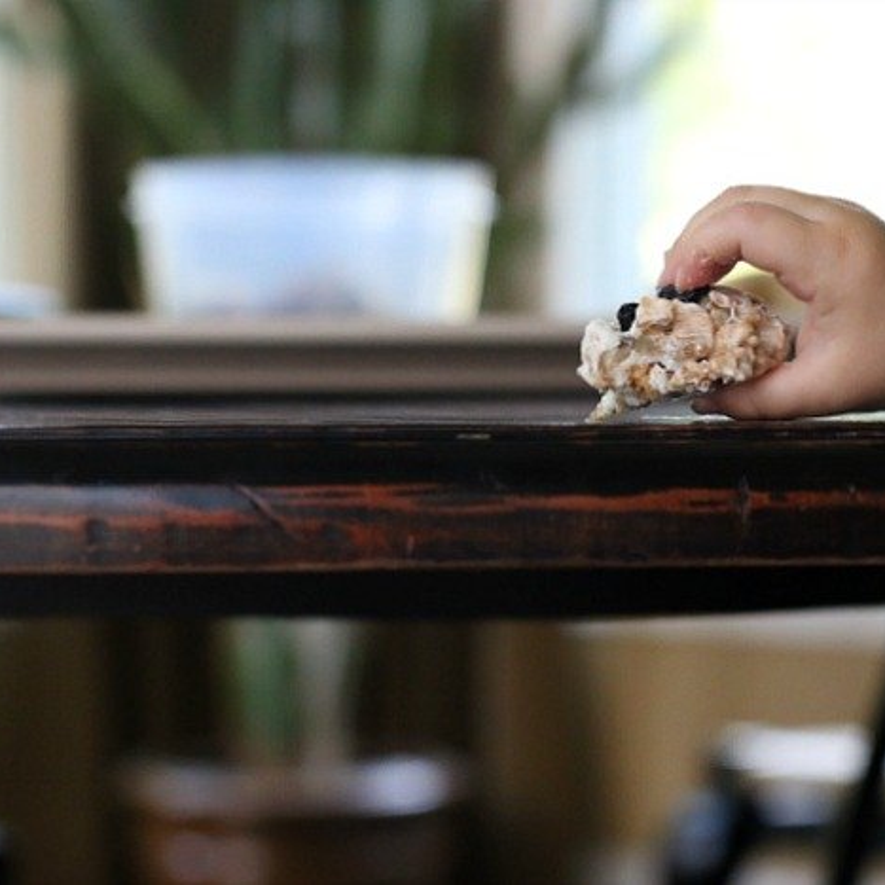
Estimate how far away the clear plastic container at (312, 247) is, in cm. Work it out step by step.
Edges: (128, 215), (494, 222)
Physical size: about 25.7 cm
Size in the image = sqrt((494 - 128)^2 + (222 - 215)^2) = 366 px
Focal length: about 3630 px
Distance from the camera = focal length * physical size / size in the image = 3630 * 25.7 / 366 = 254.9 cm
